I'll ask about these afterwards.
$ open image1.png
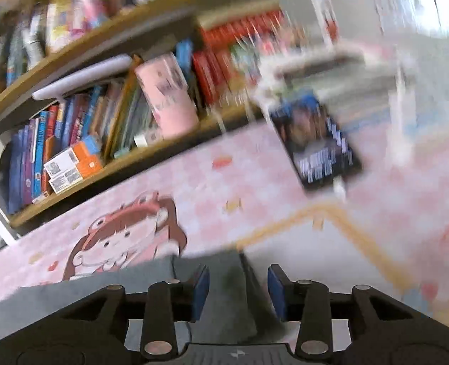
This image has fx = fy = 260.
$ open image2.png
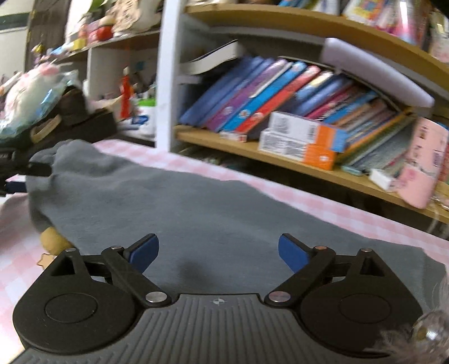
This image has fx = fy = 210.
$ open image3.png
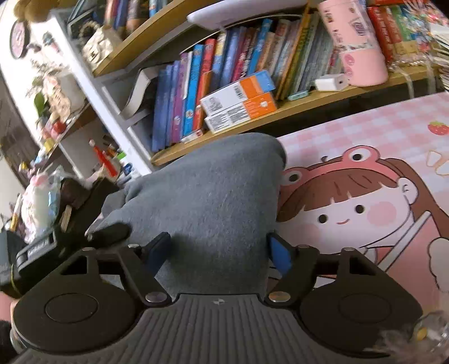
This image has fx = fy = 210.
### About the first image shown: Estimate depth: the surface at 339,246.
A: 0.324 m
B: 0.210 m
B: 0.210 m

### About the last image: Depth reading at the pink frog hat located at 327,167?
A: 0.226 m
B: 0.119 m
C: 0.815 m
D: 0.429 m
A: 0.226 m

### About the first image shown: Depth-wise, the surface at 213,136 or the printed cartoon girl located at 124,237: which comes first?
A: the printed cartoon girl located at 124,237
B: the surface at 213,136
A: the printed cartoon girl located at 124,237

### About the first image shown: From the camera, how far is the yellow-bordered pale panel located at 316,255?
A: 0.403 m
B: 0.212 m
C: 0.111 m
B: 0.212 m

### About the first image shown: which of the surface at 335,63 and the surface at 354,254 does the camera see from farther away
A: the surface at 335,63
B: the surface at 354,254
A: the surface at 335,63

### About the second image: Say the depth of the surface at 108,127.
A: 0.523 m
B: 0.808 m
A: 0.523 m

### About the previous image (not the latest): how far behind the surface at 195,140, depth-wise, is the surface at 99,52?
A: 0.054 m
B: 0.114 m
B: 0.114 m

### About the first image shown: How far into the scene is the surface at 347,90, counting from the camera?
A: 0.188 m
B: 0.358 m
B: 0.358 m

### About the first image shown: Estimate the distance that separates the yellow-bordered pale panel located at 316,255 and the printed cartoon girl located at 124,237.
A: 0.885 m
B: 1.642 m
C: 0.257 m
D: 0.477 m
C: 0.257 m

